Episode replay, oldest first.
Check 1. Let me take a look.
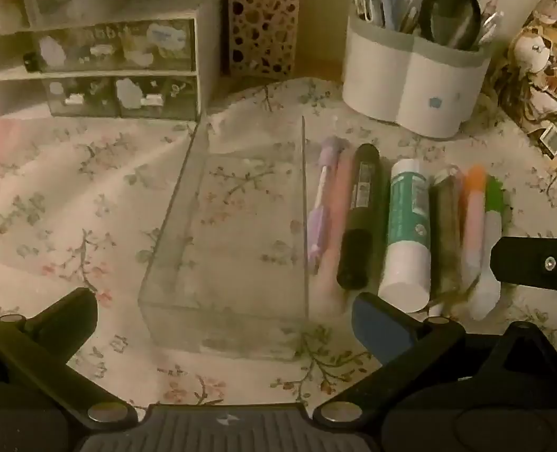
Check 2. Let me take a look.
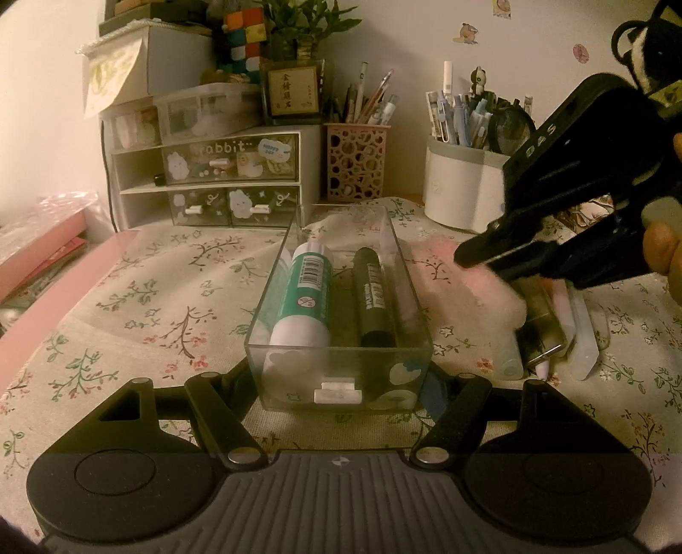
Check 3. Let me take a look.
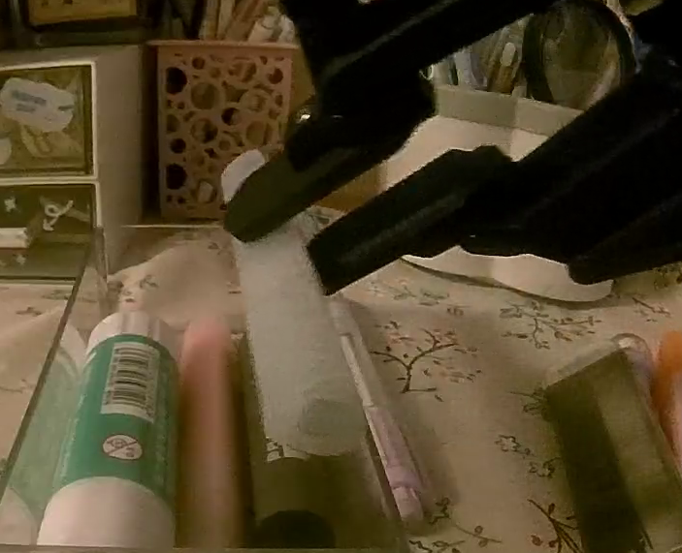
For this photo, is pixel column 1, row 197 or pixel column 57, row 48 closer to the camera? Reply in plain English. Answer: Checking pixel column 1, row 197 against pixel column 57, row 48, the one with less depth is pixel column 1, row 197.
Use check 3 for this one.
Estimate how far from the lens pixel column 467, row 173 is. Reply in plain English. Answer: Pixel column 467, row 173 lies at roughly 15.0 centimetres from the camera.
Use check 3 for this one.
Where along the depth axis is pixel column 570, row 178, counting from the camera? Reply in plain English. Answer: Pixel column 570, row 178 is at a depth of 14.1 centimetres.
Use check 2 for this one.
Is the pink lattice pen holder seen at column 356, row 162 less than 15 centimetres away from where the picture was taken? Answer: no
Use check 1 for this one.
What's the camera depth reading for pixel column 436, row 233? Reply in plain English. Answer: Looking through the camera, pixel column 436, row 233 is about 23.1 centimetres away.
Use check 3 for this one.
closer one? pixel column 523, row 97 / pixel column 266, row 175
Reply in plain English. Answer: When pixel column 523, row 97 and pixel column 266, row 175 are compared by distance to the camera, the closer is pixel column 266, row 175.
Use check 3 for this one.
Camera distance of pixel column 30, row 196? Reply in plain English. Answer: Pixel column 30, row 196 sits 26.6 centimetres from the camera.
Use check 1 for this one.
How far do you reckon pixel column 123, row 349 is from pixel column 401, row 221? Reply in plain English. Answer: Measured point to point, pixel column 123, row 349 and pixel column 401, row 221 are 16.5 centimetres apart.
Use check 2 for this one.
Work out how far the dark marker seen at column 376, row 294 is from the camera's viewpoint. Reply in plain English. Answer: The dark marker seen at column 376, row 294 appears at a camera distance of 16.3 centimetres.
